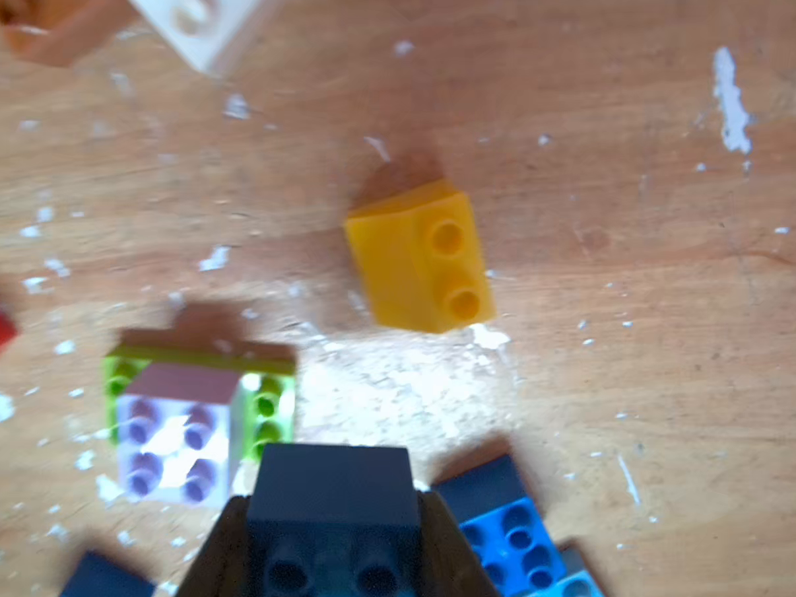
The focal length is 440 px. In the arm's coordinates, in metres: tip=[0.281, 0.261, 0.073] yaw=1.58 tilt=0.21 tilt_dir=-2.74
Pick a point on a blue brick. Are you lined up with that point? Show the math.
Blue brick: pixel (331, 489)
Where the gripper would land: (336, 517)
Error right in the picture ≈ 0.000 m
Error up in the picture ≈ 0.016 m
Picture right, in the arm's axes = (cos(yaw), sin(yaw)) = (cos(1.58), sin(1.58)) = (-0.009, 1.000)
Picture up, in the arm's axes = (-sin(yaw), cos(yaw)) = (-1.000, -0.009)
Move = error right · picture right + error up · picture up = 0.000 · (-0.009, 1.000) + 0.016 · (-1.000, -0.009) = (-0.016, 0.000) m
Target = tip + move = (0.281, 0.261) + (-0.016, 0.000) = (0.265, 0.261) m
Length of the move = √((-0.016)² + 0.000²) = 0.016 m
Lined up (within 0.02 m)? 0.016 < 0.02, so yes
